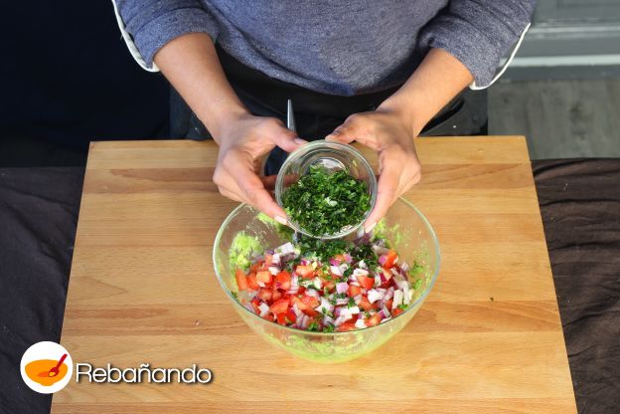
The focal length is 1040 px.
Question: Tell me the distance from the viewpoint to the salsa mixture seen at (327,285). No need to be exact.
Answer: 109 cm or so.

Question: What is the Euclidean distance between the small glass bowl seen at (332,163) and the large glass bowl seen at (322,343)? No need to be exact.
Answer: It's about 19 cm.

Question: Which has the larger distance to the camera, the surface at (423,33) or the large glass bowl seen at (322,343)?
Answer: The surface at (423,33) sits farther back.

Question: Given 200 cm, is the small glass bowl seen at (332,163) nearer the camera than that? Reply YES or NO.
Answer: YES

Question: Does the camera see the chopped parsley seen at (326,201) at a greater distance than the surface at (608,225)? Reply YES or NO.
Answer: NO

